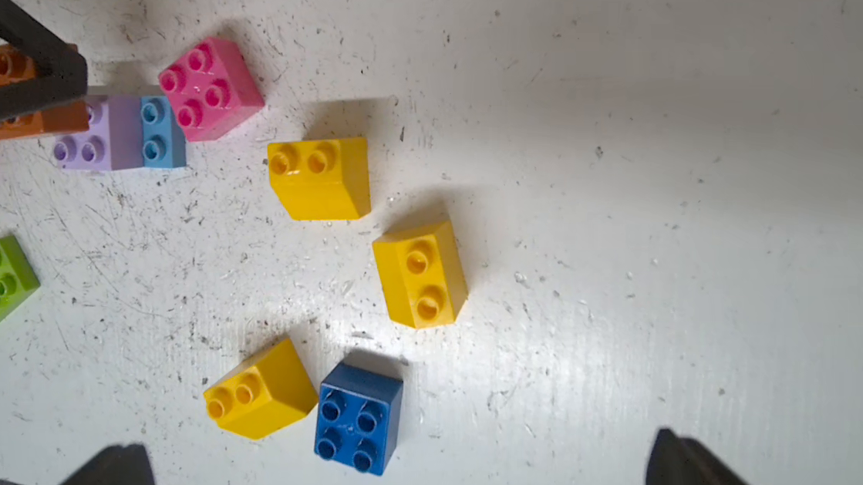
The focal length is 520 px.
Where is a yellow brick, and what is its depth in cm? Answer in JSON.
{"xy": [319, 171], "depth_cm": 19.4}
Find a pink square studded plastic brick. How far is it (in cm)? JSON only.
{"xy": [211, 91], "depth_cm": 21.8}
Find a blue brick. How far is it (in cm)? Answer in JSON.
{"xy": [360, 396], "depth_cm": 21.4}
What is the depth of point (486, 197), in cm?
20.9
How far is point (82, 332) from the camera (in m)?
0.280
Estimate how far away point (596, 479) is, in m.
0.210
